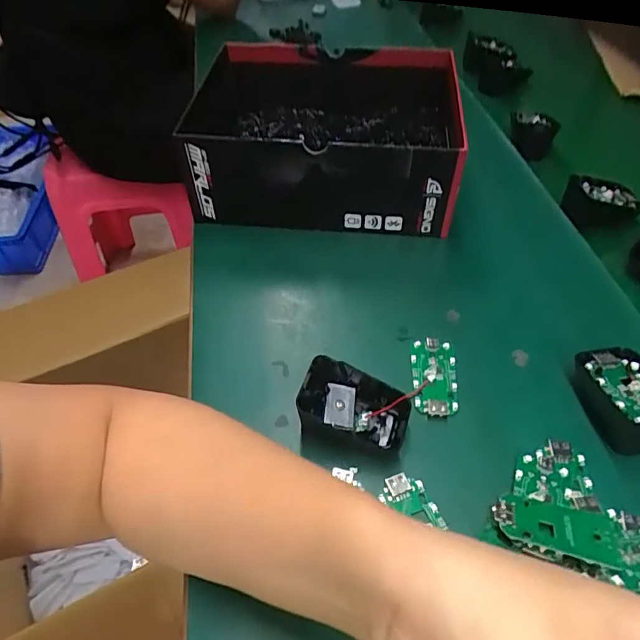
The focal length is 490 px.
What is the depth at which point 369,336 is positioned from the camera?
376 mm

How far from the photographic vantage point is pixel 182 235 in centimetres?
107.2

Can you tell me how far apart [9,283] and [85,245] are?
57.3 cm

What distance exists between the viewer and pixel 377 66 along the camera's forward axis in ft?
1.66

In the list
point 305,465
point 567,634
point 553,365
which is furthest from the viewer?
point 553,365

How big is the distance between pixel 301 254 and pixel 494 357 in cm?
18.4

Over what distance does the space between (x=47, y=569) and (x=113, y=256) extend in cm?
94.7

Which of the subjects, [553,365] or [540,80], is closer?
[553,365]

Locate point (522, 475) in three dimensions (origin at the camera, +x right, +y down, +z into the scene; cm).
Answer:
(12.3, 9.5, 29.5)

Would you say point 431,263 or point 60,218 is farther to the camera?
point 60,218

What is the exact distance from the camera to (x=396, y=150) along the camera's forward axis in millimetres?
385

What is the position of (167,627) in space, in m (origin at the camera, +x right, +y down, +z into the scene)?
(-0.171, 0.343, 0.542)

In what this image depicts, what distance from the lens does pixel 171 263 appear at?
0.87 metres

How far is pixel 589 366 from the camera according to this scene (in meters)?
0.33

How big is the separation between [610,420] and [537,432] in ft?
0.14

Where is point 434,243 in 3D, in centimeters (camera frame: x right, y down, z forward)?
(10.3, -7.0, 43.9)

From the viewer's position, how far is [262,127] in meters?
0.53

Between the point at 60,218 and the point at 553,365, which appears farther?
the point at 60,218

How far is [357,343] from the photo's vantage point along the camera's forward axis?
372 mm

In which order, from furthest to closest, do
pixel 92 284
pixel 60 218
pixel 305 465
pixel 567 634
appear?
pixel 60 218 → pixel 92 284 → pixel 305 465 → pixel 567 634

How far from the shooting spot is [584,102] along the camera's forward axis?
1188 millimetres

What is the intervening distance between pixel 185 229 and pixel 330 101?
60.2cm

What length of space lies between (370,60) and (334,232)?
0.636ft
